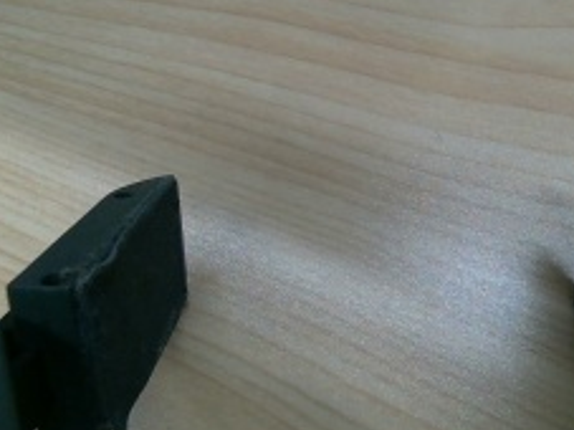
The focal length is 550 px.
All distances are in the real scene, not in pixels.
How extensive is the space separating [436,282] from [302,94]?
5.2 cm

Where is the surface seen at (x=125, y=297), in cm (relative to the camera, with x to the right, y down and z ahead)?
(-2.0, 1.0, 7.3)

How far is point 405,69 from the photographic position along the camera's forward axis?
12.5 centimetres

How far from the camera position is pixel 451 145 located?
11.5 cm

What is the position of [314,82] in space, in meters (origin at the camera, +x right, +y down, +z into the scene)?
(0.007, -0.031, 0.125)

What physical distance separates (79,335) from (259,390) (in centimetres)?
4.2

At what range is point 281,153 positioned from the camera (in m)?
0.118

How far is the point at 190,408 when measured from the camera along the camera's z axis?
0.319ft

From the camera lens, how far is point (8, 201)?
0.118 m

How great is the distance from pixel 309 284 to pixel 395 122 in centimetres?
4.1

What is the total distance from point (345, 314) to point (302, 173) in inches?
1.23

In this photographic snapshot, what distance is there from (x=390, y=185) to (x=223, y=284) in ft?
0.128

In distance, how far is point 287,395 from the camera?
0.097 metres

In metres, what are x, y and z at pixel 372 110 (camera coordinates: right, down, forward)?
(0.019, -0.023, 0.121)

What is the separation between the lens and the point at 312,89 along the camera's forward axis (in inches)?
4.90

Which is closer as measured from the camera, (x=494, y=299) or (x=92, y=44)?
(x=494, y=299)

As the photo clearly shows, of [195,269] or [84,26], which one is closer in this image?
[195,269]

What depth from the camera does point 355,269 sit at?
0.346 ft

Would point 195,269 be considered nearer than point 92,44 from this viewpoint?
Yes

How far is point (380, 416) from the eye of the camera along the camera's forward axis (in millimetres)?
94
